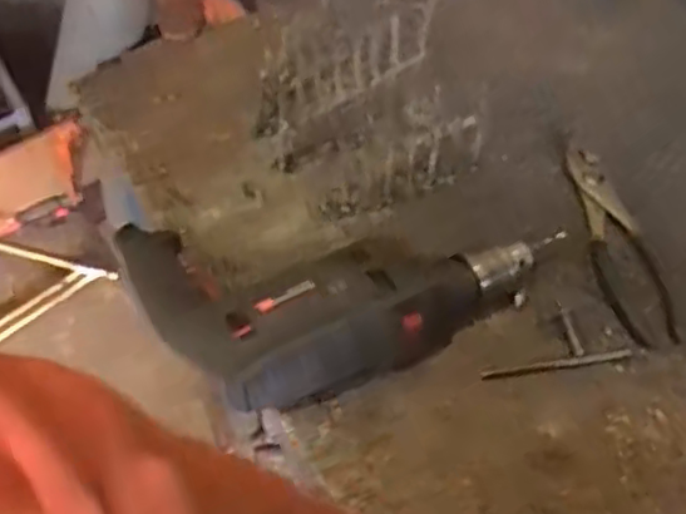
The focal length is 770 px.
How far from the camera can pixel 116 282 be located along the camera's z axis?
64.15 inches

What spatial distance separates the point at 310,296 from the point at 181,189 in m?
0.202

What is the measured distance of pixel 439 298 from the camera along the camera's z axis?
0.533 m

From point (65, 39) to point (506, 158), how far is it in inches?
43.71

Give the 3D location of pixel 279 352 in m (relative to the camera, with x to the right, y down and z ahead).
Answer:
(-0.041, 0.062, 0.496)

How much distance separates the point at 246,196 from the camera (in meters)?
0.642

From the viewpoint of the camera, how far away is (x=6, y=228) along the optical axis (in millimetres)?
1580

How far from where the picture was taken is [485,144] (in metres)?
0.648

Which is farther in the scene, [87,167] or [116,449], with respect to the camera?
[87,167]

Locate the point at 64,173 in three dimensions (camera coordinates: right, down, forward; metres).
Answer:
(-0.556, -0.167, 1.523)

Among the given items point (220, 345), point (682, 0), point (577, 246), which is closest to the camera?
point (220, 345)

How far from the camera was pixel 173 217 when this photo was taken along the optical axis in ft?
2.075

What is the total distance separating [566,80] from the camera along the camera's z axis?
26.88 inches

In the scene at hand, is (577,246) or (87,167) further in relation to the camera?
(87,167)

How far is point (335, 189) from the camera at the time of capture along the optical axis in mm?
635

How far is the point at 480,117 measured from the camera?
644 mm

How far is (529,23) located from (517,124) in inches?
7.04

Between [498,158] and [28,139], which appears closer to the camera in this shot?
[498,158]

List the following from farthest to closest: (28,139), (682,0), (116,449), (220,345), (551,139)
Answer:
(28,139) > (682,0) > (551,139) > (220,345) > (116,449)

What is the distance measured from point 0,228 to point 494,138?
4.052 ft

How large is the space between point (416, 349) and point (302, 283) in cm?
9.8

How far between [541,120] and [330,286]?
10.97 inches

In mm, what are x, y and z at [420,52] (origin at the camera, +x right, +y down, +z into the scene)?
(66, -175, 659)
